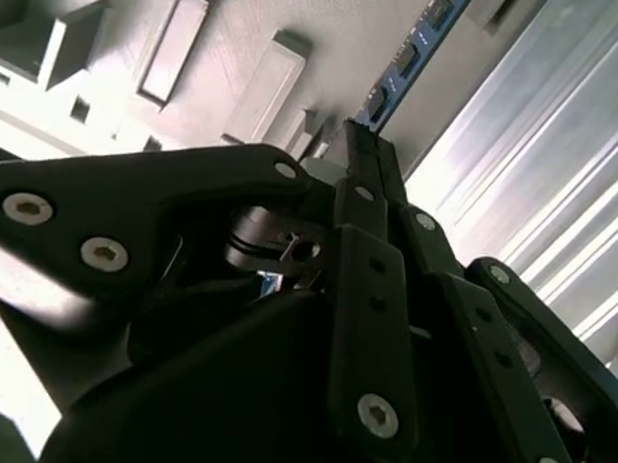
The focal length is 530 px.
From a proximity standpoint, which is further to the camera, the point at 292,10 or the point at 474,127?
the point at 474,127

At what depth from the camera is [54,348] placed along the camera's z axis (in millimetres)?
72

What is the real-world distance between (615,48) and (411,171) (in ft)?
0.364

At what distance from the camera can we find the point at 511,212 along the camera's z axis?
0.286 metres

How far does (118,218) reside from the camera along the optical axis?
82 millimetres

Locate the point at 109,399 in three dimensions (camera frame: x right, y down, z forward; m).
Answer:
(-0.023, 0.019, 0.062)

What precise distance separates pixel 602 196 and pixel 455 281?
217mm

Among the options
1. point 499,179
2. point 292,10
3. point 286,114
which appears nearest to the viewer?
point 292,10

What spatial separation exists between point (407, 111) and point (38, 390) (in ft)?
0.708

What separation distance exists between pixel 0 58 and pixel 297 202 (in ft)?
0.549

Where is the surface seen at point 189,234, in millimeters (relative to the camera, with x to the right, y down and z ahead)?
(-23, 1, 103)

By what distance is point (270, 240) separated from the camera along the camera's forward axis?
0.114 meters

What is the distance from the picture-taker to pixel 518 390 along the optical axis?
0.082 m

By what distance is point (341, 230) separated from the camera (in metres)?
0.102

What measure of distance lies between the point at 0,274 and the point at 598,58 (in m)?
0.257

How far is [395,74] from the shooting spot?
0.549 ft

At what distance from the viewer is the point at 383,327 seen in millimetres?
83

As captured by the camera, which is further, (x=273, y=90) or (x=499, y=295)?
(x=273, y=90)

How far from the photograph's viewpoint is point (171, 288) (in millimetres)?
101

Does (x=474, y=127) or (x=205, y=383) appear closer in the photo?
(x=205, y=383)

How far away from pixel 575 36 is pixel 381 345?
0.217 metres

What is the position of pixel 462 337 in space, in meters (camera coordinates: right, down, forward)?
(0.026, 0.018, 0.090)

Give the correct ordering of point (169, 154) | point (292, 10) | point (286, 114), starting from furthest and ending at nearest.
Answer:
point (286, 114) → point (292, 10) → point (169, 154)
